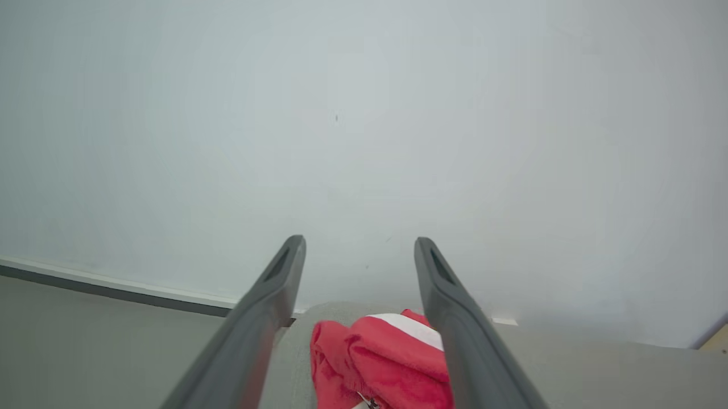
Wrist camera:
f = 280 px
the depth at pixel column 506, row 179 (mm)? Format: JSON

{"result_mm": 557}

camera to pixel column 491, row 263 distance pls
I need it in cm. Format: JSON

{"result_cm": 65.2}

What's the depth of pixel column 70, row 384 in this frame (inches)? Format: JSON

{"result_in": 21.8}

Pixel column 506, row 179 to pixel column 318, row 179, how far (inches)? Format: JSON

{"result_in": 15.1}

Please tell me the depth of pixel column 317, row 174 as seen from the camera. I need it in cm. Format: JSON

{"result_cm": 57.4}

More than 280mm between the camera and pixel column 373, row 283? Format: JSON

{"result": true}

